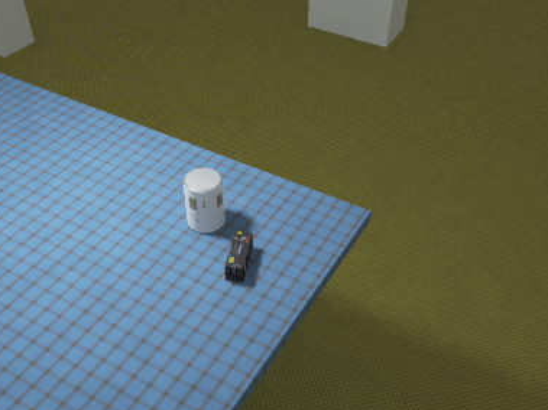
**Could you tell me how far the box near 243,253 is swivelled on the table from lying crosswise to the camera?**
approximately 80°

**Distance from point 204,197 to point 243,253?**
approximately 128 mm

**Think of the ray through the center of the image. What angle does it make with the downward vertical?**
approximately 49°

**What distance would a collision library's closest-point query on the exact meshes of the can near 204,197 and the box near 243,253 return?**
approximately 53 mm

